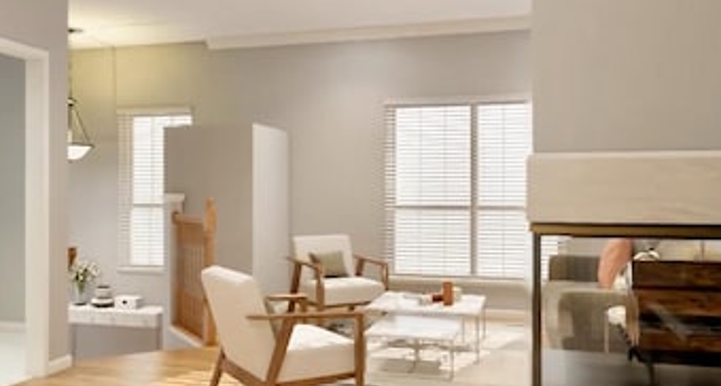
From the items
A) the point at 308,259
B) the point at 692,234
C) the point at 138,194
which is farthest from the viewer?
the point at 138,194

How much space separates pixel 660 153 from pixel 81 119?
7.34m

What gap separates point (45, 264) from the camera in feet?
15.6

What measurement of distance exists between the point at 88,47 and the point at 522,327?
5.62 meters

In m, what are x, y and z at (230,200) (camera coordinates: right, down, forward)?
(-1.24, 0.07, 6.82)

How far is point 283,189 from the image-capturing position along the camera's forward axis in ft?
24.9

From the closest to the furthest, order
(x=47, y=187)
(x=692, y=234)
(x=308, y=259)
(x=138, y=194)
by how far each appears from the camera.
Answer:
(x=692, y=234) < (x=47, y=187) < (x=308, y=259) < (x=138, y=194)

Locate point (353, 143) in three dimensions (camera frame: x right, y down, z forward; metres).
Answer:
(-0.09, -0.52, 7.55)

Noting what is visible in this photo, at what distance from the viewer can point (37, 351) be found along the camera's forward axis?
4756 millimetres

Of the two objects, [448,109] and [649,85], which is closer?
[649,85]

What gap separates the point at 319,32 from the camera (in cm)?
752

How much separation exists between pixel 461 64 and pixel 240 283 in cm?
427

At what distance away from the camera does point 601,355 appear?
234 cm

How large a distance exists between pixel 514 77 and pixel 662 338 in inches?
203

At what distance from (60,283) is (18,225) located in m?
2.82

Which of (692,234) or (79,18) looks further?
(79,18)

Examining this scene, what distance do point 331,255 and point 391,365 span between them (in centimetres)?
179

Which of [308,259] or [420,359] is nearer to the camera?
[420,359]

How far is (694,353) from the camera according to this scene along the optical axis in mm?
2256

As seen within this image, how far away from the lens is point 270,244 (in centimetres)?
720

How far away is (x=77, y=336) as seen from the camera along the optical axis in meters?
7.75

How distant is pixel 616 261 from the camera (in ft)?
7.41

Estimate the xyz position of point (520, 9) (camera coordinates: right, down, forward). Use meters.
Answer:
(1.46, -1.69, 6.76)
